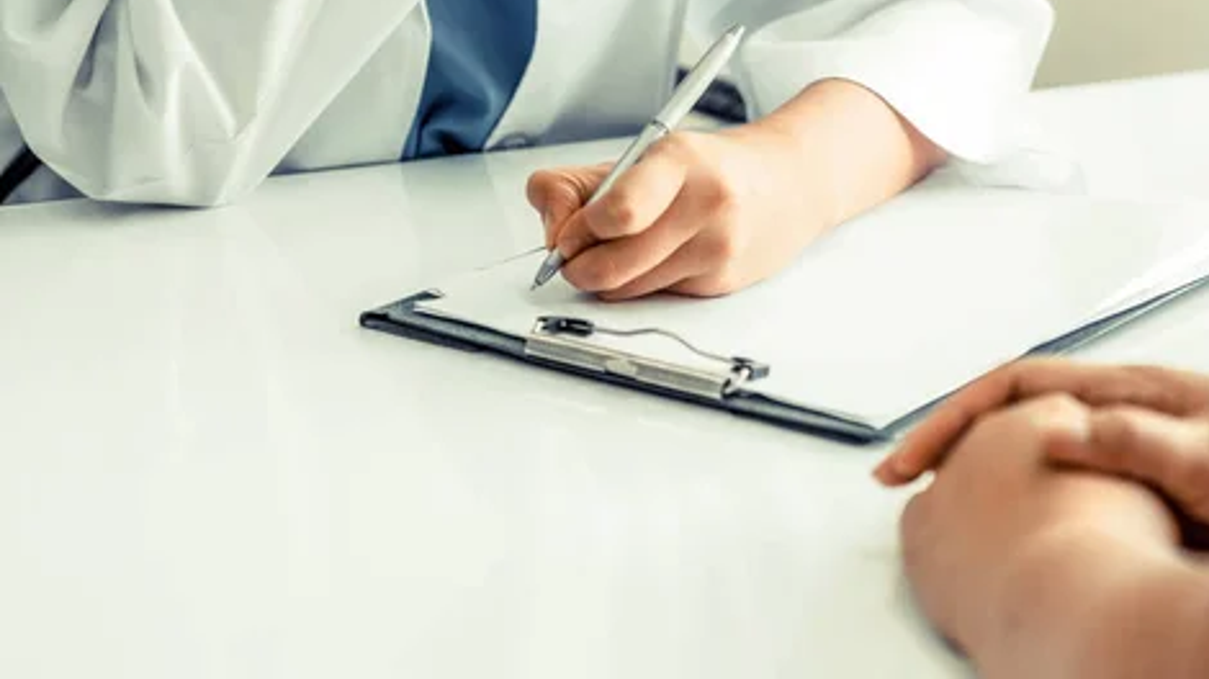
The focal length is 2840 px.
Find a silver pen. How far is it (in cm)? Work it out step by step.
Pixel: (659, 127)
Opposite edges: (531, 286), (742, 27)
Size in pixels = √((742 − 531)² + (286 − 27)²) = 334 px
Actual size ≈ 14.4 cm
Distance = focal length × actual size / size in pixels = 2840 × 14.4 / 334 = 122.4 cm
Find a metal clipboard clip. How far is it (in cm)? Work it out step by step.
Pixel: (636, 363)
Opposite edges: (528, 335), (765, 376)
Size in pixels = √((765 − 528)² + (376 − 335)²) = 241 px
Actual size ≈ 9.0 cm
Distance = focal length × actual size / size in pixels = 2840 × 9.0 / 241 = 106.1 cm
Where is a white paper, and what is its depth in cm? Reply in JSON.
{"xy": [901, 297], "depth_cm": 113.1}
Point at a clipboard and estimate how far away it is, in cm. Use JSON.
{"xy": [754, 369], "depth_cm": 104.5}
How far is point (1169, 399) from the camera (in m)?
0.914
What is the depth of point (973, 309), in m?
1.114
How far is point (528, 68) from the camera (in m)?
1.465
